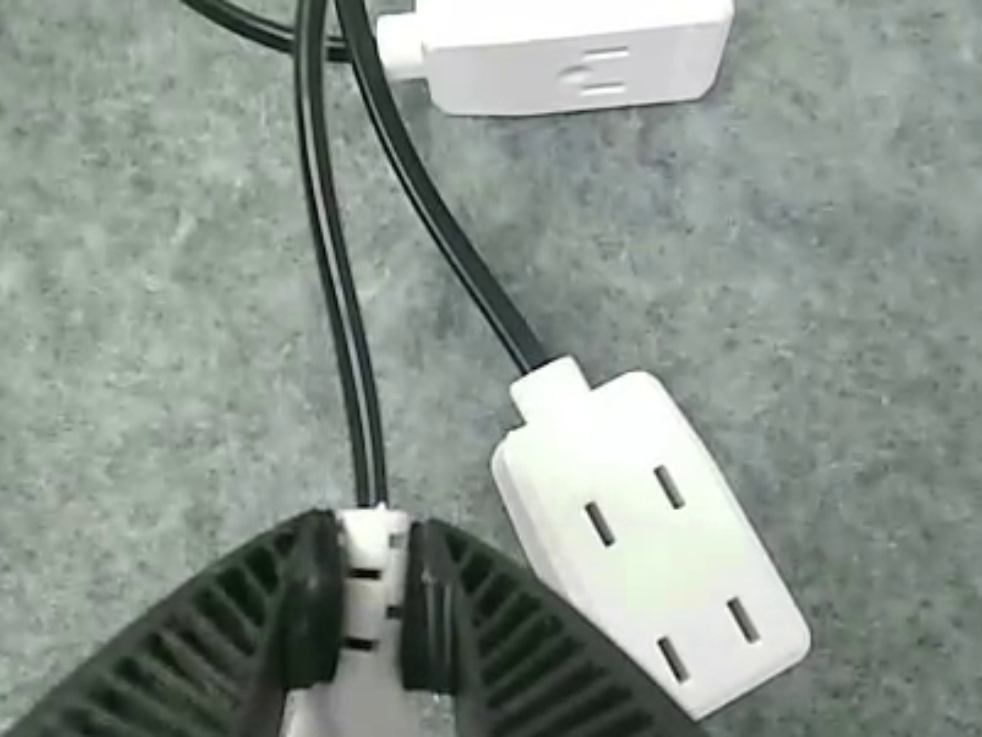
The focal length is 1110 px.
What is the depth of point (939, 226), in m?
0.199
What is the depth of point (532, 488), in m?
0.170
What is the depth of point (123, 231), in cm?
19.1
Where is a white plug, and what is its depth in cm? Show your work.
Position in the image: (630, 520)
Edge pixels: (541, 370), (730, 699)
Span in the image = √((730 − 541)² + (699 − 370)²) = 379 px
Real span ≈ 5.6 cm
Distance = focal length × real span / span in the image = 1110 × 5.6 / 379 = 16.4 cm
